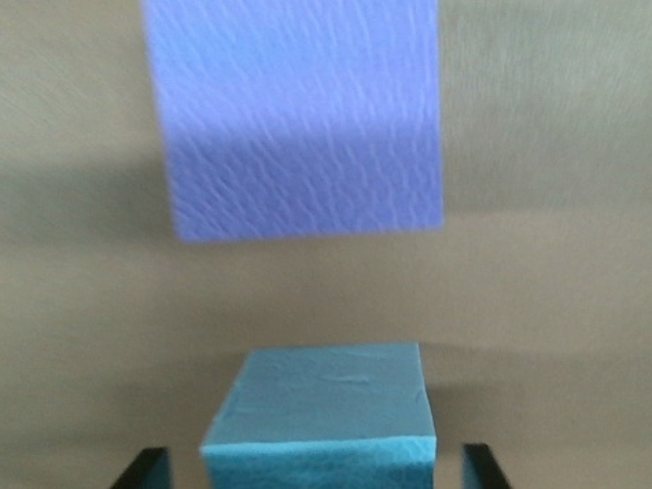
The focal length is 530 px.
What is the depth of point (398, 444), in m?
0.124
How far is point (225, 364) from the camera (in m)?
0.188
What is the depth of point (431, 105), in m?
0.105
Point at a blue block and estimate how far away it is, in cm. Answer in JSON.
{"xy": [317, 449], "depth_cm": 12.5}
